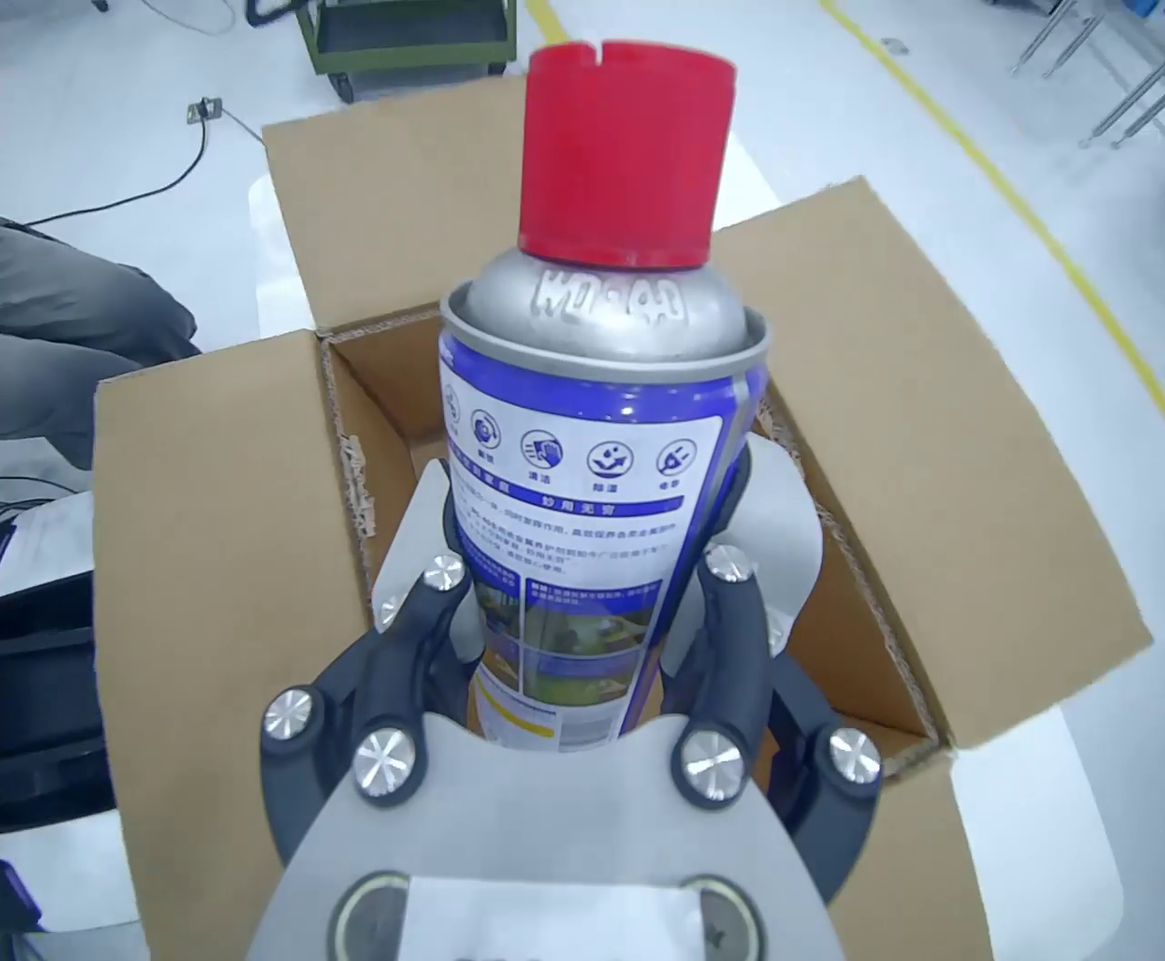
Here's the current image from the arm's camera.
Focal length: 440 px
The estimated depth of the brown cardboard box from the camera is 0.193 metres.
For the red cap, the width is 0.032 metres.
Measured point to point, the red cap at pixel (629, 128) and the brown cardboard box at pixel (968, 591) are 0.253 metres apart.
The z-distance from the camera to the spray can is 0.064 metres.
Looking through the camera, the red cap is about 0.060 metres away.
